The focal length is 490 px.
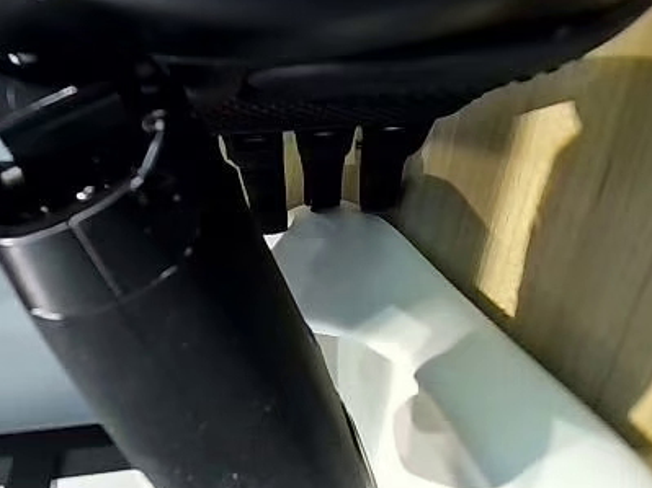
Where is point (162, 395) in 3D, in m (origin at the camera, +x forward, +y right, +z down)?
(0.063, -0.022, 0.020)

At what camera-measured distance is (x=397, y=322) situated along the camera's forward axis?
0.441 ft

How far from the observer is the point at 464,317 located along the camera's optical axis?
136mm

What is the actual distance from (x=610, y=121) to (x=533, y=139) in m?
0.021

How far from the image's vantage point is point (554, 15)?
0.056 meters

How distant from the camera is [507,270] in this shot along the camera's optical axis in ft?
0.477

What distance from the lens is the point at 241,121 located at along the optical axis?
7.8 cm

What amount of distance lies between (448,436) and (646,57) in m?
0.093

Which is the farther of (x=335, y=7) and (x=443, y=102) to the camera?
(x=443, y=102)

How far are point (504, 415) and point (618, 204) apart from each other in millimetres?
52

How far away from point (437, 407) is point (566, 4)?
0.095 m

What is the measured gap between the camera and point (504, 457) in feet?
0.372

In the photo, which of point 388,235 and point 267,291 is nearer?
point 267,291

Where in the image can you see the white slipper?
(487, 467)

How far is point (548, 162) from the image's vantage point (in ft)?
0.432

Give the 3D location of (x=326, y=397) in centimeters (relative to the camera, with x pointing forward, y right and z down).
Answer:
(8.2, 0.0, 2.5)

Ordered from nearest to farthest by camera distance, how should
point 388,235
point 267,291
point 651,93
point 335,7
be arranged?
point 335,7
point 267,291
point 651,93
point 388,235

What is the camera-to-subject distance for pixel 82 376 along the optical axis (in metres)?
0.060
